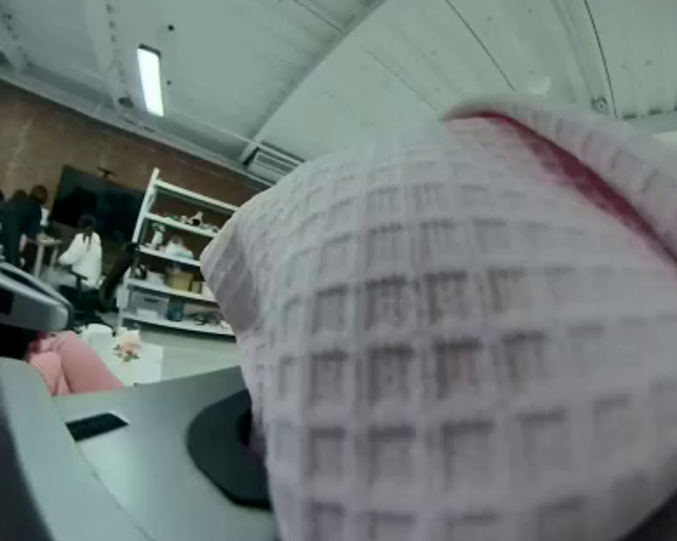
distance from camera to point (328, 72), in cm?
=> approximately 200.9 cm
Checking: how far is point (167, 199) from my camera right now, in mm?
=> approximately 3862 mm
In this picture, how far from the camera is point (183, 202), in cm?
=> approximately 399.5 cm
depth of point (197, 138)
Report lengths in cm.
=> approximately 396.9 cm
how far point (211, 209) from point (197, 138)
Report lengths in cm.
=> approximately 121.4 cm
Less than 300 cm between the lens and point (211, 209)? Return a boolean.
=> false
